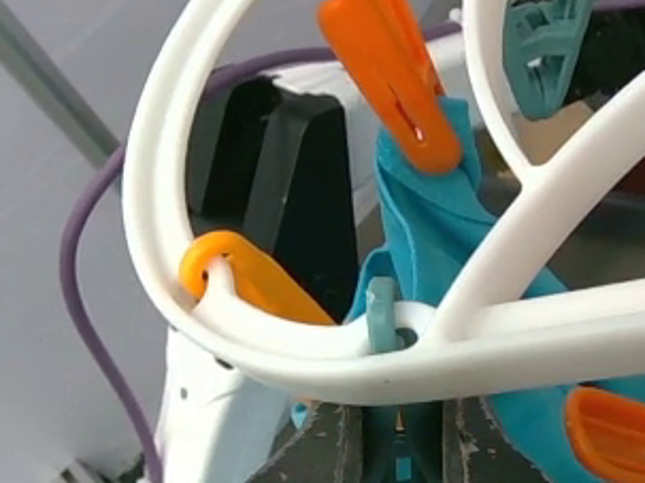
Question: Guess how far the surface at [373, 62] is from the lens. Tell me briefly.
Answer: Close to 0.195 metres.

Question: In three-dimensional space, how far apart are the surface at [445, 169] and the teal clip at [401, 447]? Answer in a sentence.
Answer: They're about 0.118 metres apart.

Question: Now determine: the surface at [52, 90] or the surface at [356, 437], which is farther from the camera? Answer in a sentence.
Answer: It's the surface at [52, 90].

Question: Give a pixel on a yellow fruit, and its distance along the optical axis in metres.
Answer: I can't answer that: there isn't a yellow fruit in the photo.

